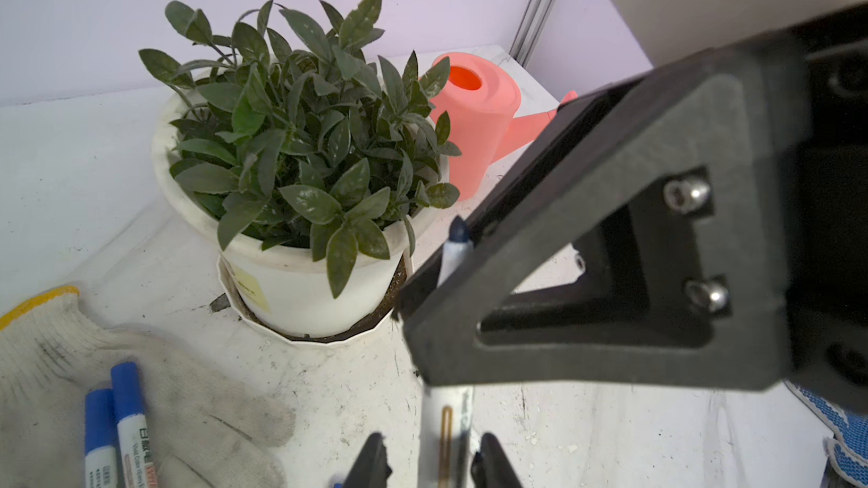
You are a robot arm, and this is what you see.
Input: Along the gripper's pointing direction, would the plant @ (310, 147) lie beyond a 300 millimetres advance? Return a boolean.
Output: false
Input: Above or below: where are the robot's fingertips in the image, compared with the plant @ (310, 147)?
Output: In the image, the robot's fingertips are below the plant @ (310, 147).
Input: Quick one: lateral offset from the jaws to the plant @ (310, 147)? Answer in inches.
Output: Should be 2.3 inches to the left.
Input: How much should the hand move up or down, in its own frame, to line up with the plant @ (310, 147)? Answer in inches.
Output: Shift 2.0 inches up.
